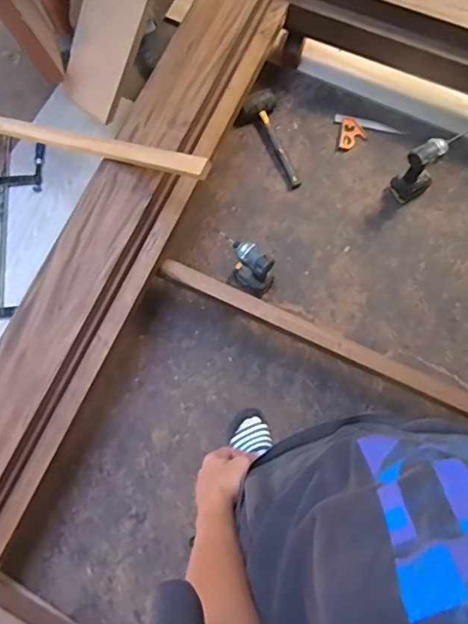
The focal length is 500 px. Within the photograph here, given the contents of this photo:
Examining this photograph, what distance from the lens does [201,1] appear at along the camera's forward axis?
133.3cm

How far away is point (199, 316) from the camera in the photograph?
155.5 centimetres

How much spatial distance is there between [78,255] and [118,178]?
22.9 cm

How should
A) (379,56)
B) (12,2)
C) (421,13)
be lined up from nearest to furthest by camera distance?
(12,2) < (421,13) < (379,56)

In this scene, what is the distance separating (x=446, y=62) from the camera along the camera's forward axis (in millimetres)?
1515

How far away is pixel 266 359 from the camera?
1.548 metres

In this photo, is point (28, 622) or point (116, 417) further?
point (116, 417)

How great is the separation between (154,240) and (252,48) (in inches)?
26.20

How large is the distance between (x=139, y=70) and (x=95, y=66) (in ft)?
1.095

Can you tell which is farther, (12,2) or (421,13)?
(421,13)

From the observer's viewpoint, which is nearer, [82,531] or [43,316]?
[43,316]

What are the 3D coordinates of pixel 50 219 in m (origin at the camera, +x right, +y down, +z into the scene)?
(-0.615, -0.313, 1.657)

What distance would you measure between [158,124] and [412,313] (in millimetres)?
942

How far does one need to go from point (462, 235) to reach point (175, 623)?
5.199 feet

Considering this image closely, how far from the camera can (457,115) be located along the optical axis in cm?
168.0

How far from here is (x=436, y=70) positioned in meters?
1.564

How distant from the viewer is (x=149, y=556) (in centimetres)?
146.6

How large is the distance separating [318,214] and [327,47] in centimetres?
61.4

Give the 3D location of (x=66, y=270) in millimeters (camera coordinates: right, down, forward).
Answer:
(-427, -108, 1271)

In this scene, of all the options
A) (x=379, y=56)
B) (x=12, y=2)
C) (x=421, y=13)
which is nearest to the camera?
(x=12, y=2)

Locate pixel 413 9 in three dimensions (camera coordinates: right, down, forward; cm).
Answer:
(52.4, -88.1, 138.1)

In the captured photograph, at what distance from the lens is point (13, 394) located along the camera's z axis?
47.69 inches

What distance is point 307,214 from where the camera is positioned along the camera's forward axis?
159.2cm
